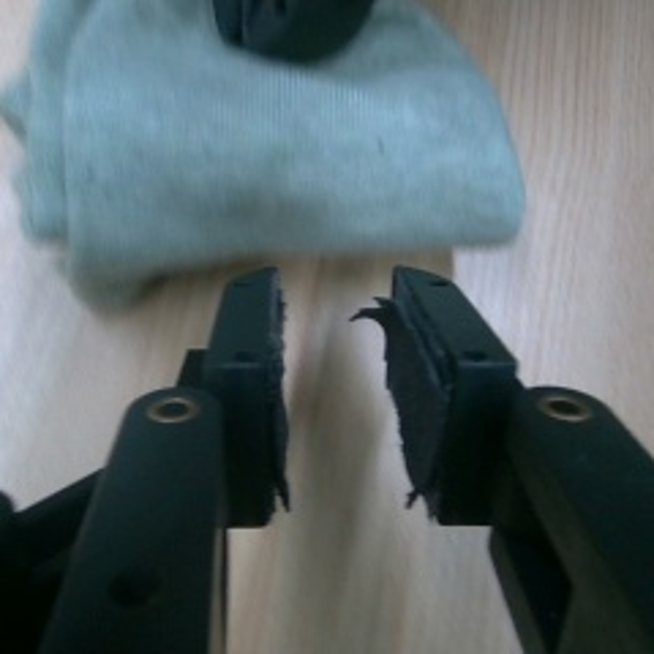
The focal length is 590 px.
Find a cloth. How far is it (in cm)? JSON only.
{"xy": [216, 156], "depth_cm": 10.3}
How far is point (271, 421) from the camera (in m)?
0.080
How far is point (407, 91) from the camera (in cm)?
10.9
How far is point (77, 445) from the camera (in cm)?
11.6
